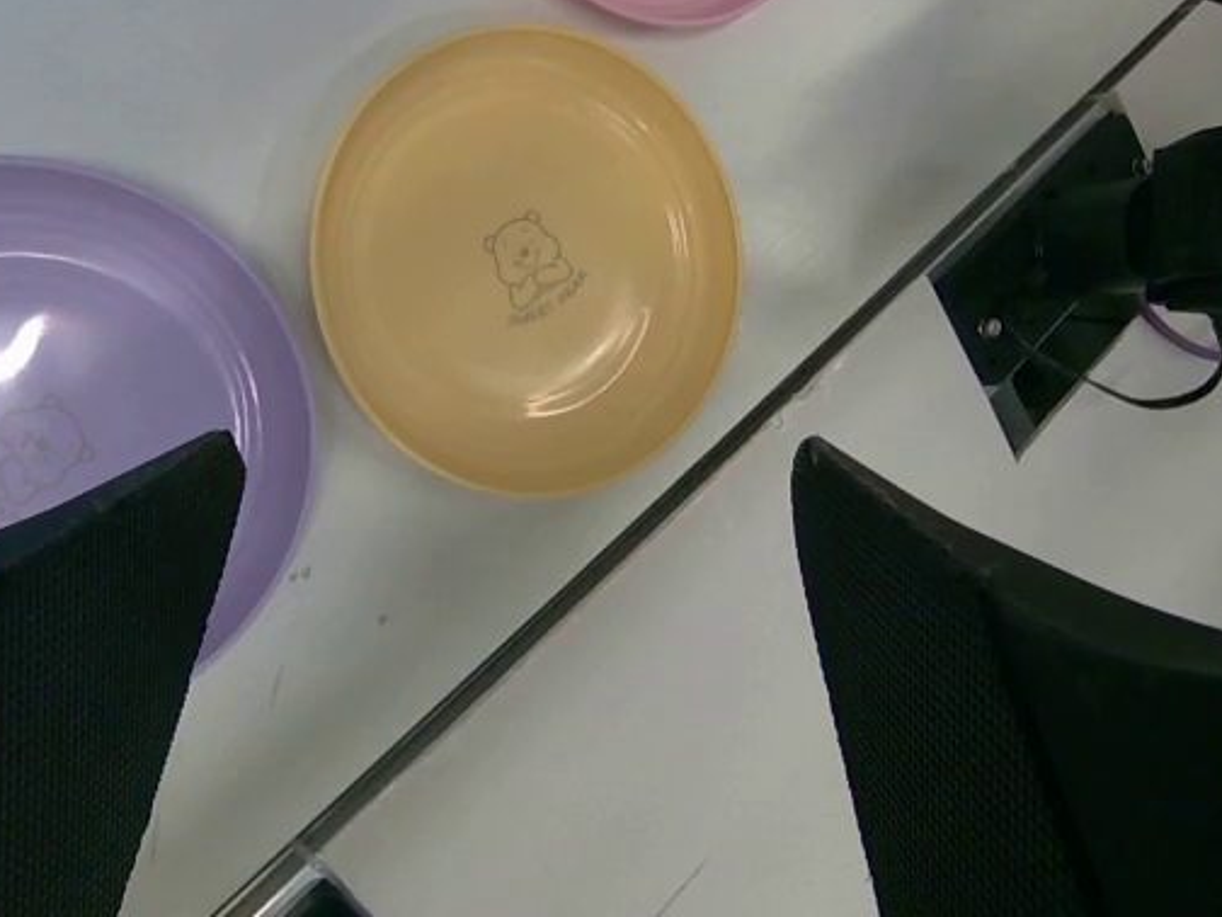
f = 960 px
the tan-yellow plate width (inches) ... 7.9
